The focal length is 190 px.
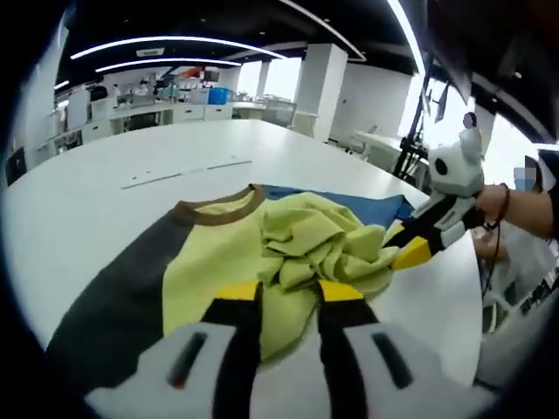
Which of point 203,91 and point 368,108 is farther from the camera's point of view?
point 368,108

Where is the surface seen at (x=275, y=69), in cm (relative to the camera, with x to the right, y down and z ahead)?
(-38.7, -461.7, 499.0)

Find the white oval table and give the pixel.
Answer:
[105, 179]

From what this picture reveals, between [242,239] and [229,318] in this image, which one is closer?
[229,318]

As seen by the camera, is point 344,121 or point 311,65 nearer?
point 311,65

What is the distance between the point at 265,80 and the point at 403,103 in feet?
15.104

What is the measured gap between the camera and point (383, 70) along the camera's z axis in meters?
3.374

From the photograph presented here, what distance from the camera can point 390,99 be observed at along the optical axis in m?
3.589

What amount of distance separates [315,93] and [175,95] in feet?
13.632

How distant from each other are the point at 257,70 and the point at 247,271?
7270 millimetres

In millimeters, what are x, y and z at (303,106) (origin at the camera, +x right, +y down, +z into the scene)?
(409, -2464, 4078)

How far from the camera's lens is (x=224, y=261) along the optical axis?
0.552 ft

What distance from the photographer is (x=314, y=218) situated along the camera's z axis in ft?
0.539

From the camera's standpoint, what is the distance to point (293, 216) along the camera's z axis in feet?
0.575

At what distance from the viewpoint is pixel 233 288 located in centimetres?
9.4

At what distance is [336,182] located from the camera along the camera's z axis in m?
0.408

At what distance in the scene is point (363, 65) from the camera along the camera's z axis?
3674 mm

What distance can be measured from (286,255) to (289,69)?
6.264 meters
